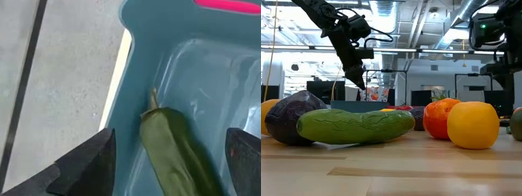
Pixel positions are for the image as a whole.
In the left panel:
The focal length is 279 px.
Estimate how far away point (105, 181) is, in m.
0.088
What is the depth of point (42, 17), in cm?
161.1
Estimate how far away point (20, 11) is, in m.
1.725
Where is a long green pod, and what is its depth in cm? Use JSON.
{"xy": [181, 173], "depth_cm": 20.9}
